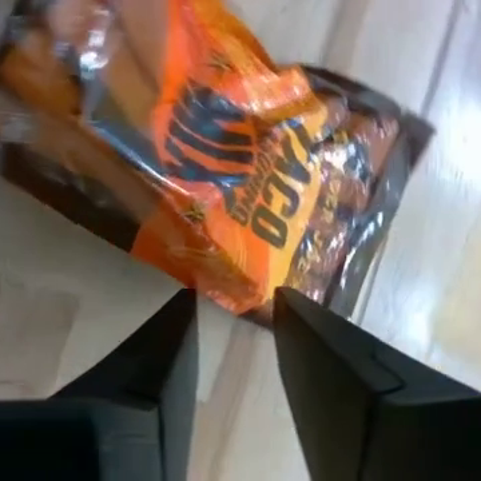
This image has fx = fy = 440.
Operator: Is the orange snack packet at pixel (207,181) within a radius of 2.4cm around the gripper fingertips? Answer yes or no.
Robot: no
